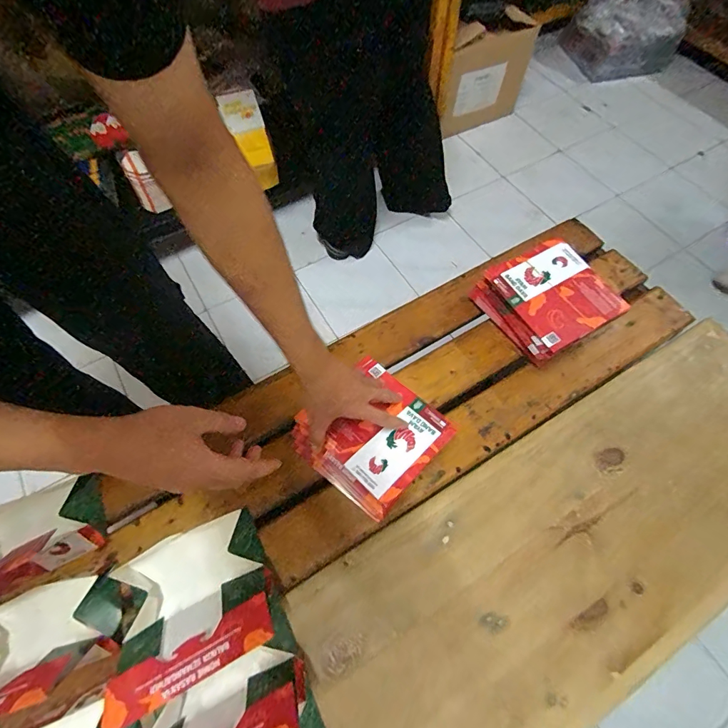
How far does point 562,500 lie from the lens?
1.987 feet

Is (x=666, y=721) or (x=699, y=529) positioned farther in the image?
(x=666, y=721)

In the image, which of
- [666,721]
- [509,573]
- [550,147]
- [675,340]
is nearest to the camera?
[509,573]

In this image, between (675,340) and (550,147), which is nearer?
(675,340)

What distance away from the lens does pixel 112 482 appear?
607mm

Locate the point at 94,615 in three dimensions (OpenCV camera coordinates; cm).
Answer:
(-34.6, 32.3, 53.3)

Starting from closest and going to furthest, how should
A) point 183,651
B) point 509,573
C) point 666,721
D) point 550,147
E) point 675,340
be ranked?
point 183,651 → point 509,573 → point 675,340 → point 666,721 → point 550,147

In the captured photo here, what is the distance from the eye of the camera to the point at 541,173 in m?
1.803

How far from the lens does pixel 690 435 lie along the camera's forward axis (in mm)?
658

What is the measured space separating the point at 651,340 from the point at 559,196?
4.156 ft

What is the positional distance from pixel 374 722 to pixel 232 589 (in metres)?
0.226

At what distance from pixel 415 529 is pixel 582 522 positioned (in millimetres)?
240

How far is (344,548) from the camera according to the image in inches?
22.56

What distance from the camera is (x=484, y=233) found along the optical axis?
147.1 centimetres

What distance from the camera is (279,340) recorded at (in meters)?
0.462

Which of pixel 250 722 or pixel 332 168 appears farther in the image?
pixel 332 168

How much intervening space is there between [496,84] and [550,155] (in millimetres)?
445

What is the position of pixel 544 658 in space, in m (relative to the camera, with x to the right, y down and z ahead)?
(0.221, 0.361, 0.509)

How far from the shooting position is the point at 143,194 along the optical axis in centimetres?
124.7

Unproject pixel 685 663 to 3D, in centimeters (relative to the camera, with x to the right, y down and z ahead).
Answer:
(70.2, 65.3, 90.7)

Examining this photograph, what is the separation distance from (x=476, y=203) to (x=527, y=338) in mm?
1050

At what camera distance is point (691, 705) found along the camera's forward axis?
2.796ft

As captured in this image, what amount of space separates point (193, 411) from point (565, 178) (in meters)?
1.867
